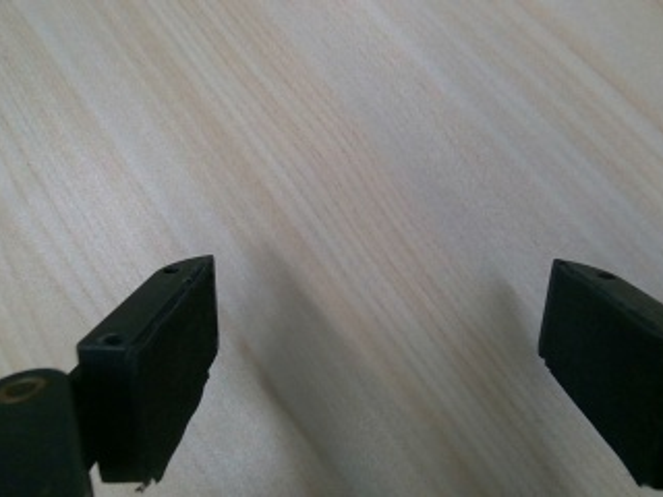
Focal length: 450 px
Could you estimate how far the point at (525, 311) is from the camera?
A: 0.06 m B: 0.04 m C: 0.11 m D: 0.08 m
C
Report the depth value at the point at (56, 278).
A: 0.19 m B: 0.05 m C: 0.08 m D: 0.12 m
D
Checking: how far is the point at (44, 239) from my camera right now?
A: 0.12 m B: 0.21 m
A
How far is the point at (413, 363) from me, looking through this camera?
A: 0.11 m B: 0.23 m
A
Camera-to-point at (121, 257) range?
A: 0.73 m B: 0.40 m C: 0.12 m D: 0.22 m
C
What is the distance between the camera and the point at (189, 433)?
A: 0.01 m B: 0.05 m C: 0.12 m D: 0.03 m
C
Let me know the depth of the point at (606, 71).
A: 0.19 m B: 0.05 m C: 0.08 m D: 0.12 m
D
